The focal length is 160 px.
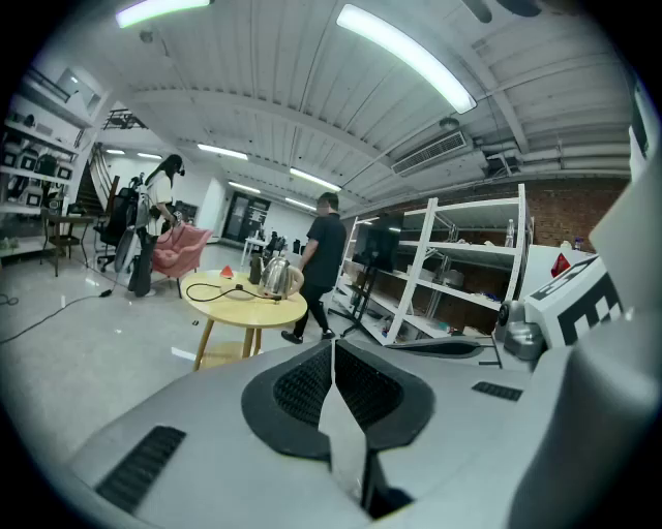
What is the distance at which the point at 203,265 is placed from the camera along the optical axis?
2.782 metres

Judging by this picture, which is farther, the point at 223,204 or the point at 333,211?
the point at 223,204

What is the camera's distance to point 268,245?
451.8 cm

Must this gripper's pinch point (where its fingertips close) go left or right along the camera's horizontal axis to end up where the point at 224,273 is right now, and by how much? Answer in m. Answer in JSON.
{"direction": "left", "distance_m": 0.580}

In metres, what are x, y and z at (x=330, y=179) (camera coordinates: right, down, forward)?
(-0.046, -2.239, 3.803)

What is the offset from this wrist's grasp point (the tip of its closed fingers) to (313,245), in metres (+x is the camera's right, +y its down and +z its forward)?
(-0.162, -0.212, 1.191)

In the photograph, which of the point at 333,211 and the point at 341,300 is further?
the point at 341,300

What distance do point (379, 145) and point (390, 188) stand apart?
1.414m

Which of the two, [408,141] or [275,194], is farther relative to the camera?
[275,194]

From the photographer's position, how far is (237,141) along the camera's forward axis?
8.697 feet

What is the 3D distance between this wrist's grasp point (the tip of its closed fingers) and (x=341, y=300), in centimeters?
319.6

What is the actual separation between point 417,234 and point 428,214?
93.1cm

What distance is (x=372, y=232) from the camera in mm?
2201

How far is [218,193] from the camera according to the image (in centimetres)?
449.8

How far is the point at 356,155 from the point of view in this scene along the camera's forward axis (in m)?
2.525

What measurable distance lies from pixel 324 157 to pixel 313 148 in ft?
1.077

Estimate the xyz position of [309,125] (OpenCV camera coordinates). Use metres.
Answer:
(-0.323, -2.001, 1.795)

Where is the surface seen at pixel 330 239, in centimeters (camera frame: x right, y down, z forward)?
(-1.5, -21.5, 132.3)

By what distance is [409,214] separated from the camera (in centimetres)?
190.0

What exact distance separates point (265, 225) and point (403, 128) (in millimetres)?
5092

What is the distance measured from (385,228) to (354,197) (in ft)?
9.295

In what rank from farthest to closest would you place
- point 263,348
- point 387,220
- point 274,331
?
point 387,220, point 274,331, point 263,348

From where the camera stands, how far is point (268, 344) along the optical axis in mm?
1374

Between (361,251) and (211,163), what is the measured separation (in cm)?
532.0

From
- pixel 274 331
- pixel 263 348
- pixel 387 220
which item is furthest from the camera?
pixel 387 220

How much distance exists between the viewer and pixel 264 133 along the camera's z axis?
7.768 ft

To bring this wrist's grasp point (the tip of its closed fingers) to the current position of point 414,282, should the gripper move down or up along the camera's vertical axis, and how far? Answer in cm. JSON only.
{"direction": "down", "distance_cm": 15.2}
